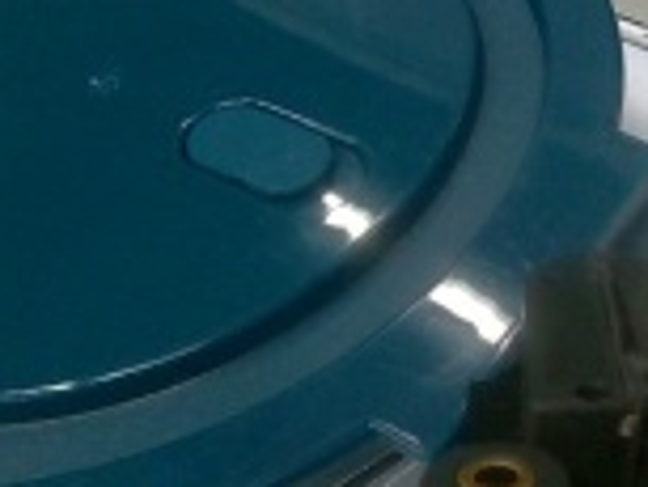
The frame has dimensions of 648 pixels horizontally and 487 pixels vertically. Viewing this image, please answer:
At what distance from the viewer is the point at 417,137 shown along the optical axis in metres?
0.126

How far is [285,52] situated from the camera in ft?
0.510

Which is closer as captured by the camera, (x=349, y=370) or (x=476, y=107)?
(x=349, y=370)

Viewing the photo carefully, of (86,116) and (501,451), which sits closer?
(501,451)

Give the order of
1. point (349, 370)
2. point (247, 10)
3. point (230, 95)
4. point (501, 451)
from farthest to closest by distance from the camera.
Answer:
1. point (247, 10)
2. point (230, 95)
3. point (349, 370)
4. point (501, 451)

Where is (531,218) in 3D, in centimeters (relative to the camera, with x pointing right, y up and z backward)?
(2.5, 0.3, -10.8)

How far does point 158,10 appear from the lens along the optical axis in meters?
0.176

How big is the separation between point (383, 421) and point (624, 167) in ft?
0.146

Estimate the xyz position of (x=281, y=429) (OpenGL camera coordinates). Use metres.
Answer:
(-0.004, -0.019, -0.096)

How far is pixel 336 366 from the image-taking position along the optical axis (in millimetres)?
100

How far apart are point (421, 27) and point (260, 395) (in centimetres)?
7.5

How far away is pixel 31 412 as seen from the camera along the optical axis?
10.7cm

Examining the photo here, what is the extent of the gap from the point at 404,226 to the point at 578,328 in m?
0.037

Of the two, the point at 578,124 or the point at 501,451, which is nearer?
the point at 501,451

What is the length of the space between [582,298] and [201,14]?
10.7cm

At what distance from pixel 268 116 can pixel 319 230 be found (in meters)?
0.031

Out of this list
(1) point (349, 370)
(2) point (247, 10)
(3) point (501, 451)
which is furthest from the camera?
(2) point (247, 10)

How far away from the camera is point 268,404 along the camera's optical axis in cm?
9.9

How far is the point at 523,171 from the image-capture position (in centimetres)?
11.6

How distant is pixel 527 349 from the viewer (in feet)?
0.263

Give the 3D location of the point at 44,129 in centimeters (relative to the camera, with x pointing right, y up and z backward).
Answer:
(-4.2, 1.8, -15.6)

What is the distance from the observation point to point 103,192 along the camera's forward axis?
13.7cm
